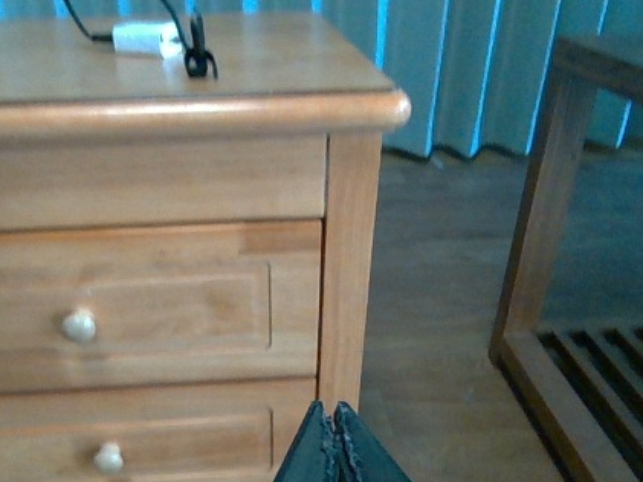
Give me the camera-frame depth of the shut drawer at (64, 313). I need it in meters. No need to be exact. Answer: 0.45 meters.
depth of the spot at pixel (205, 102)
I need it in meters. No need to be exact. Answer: 0.39 meters.
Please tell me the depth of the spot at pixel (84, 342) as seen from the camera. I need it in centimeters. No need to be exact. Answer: 45 centimeters.
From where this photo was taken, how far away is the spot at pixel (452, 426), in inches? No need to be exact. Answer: 32 inches.
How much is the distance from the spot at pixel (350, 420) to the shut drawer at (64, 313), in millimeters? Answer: 408 millimeters.
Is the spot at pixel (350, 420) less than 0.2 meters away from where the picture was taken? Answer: Yes.
